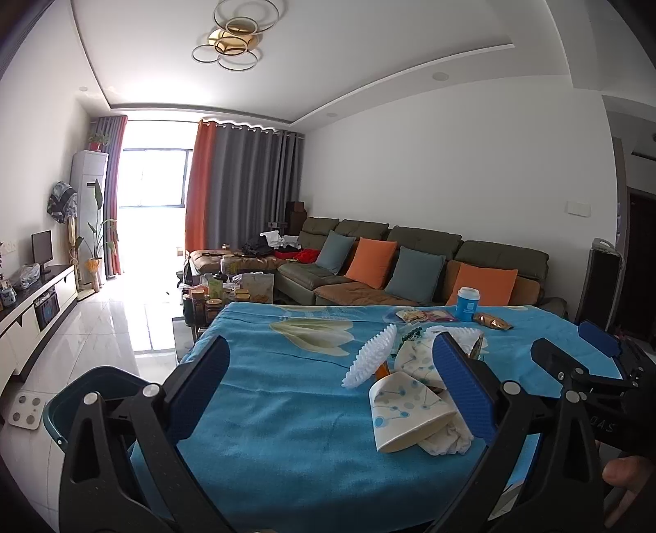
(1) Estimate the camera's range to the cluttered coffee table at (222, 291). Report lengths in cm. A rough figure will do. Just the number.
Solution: 119
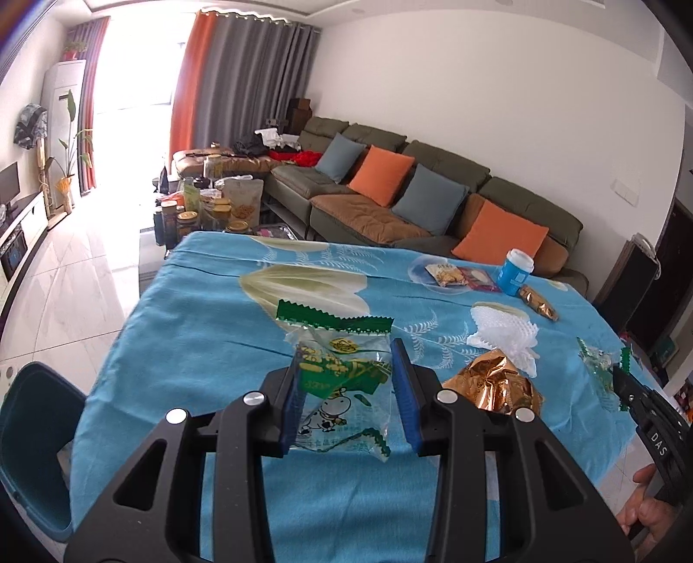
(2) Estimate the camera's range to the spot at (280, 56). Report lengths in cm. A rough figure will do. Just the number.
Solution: 255
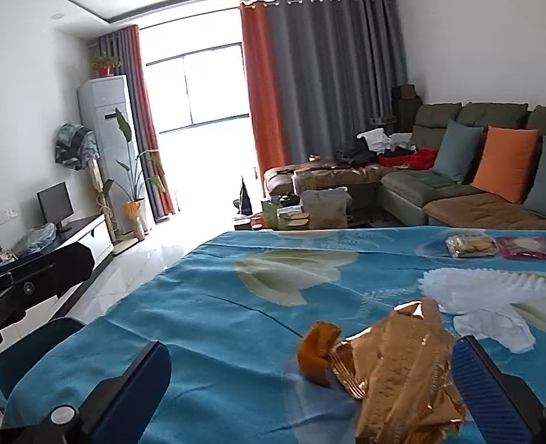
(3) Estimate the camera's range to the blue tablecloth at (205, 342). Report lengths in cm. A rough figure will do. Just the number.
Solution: 31
